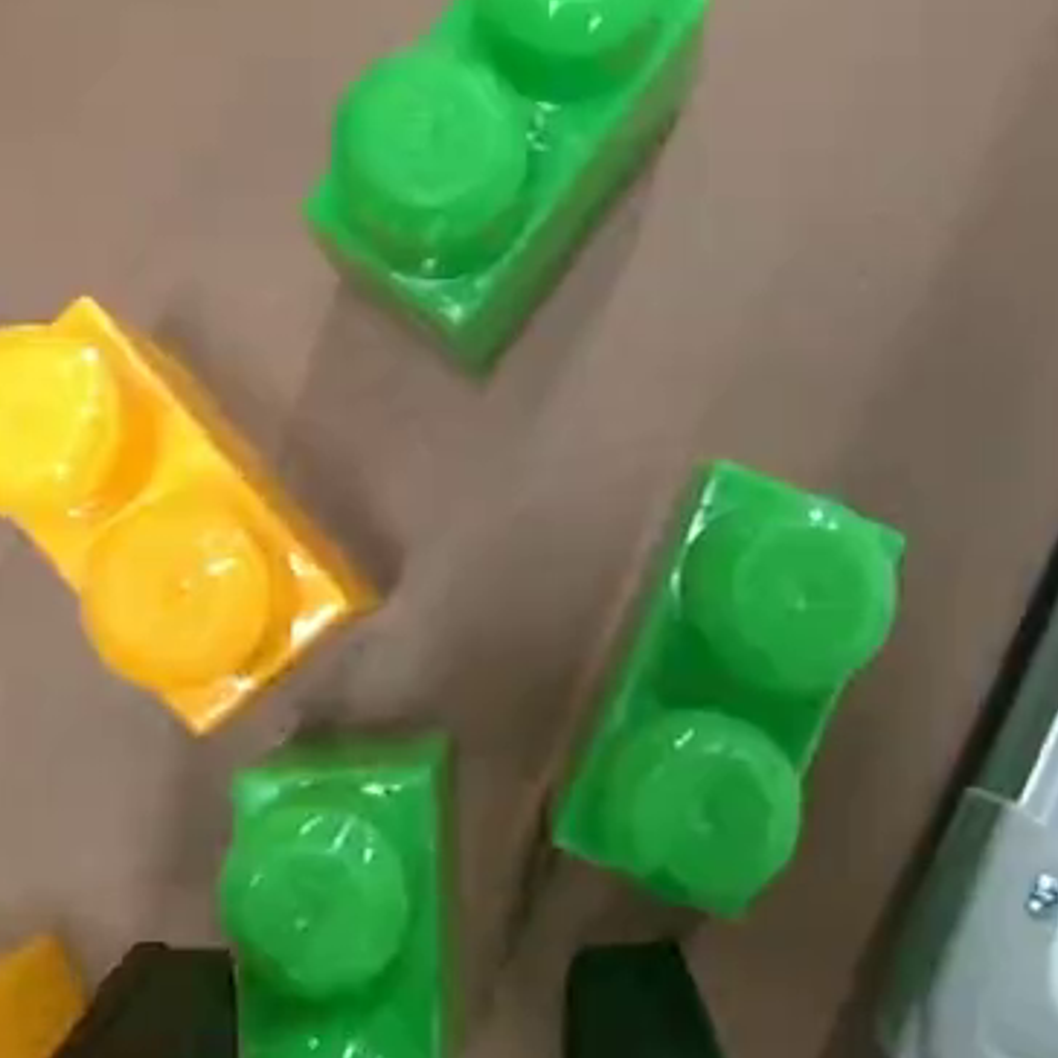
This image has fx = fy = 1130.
Input: Need depth of the green block seen at column 771, row 603 from the camera.
Output: 14.6 cm
Input: real length of the green block seen at column 771, row 603?
Output: 5.6 cm
Input: Before I do anything, I need to know how wide the green block seen at column 771, row 603 is.
Output: 2.9 cm
